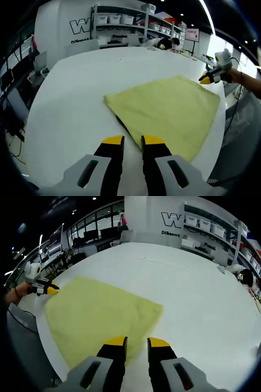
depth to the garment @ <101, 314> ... 18 cm
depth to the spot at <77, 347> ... 12 cm
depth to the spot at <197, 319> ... 16 cm
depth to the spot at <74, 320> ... 16 cm
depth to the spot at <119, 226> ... 183 cm
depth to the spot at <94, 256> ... 56 cm
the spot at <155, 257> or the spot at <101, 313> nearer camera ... the spot at <101, 313>
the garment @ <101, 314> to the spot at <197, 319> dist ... 22 cm
